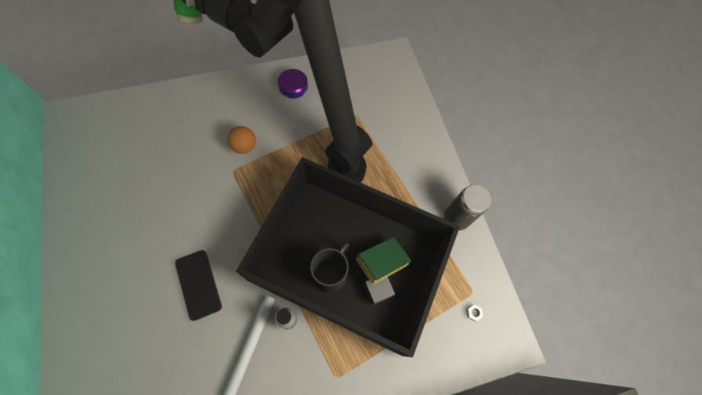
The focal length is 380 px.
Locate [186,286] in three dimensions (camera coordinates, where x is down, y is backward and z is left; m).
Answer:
(0.207, -0.878, 0.383)

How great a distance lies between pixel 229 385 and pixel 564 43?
2.441 meters

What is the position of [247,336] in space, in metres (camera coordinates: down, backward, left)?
(0.308, -0.835, 0.229)

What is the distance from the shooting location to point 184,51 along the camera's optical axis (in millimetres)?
2040

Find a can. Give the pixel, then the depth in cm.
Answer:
(292, 83), 107.4 cm

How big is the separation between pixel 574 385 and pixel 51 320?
1.130 meters

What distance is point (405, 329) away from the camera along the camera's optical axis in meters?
0.873

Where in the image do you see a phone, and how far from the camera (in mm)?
(198, 285), 880 mm

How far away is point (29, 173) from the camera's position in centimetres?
92.2

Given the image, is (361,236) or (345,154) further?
(361,236)

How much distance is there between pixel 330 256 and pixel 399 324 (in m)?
0.225

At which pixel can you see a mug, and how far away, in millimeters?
[330,269], 911 millimeters

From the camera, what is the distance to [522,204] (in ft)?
5.933

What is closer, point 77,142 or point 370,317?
point 370,317

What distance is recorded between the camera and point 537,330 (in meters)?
1.596

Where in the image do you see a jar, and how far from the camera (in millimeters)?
(468, 206), 841 millimeters

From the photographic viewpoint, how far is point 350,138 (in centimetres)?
83.2

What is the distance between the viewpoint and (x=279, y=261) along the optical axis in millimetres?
916

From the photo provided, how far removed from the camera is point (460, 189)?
101.7 centimetres

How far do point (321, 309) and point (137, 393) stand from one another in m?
0.437

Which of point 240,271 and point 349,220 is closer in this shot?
point 240,271
